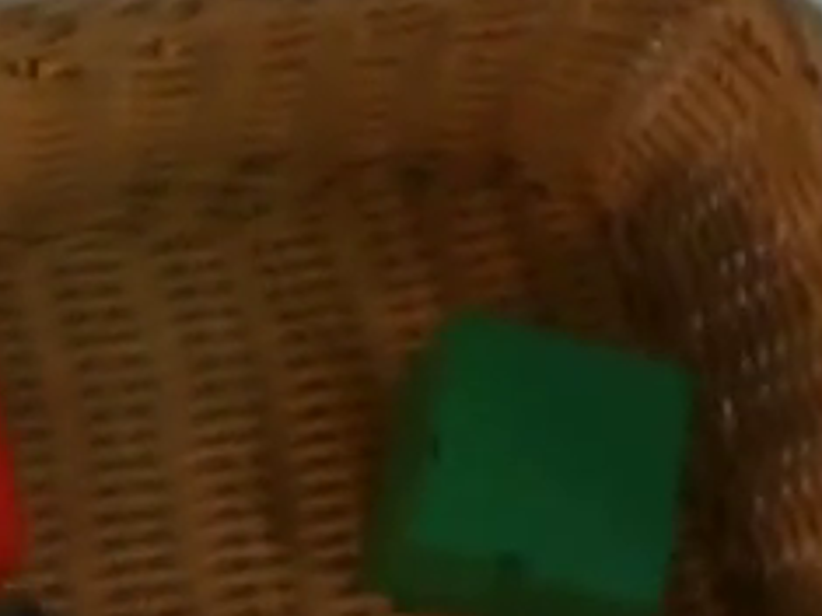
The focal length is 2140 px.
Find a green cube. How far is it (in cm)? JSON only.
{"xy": [529, 481], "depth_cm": 40.3}
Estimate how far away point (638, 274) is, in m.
0.479
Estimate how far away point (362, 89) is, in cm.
45.7
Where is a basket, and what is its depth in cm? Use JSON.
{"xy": [204, 194], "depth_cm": 46.7}
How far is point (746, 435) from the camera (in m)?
0.458
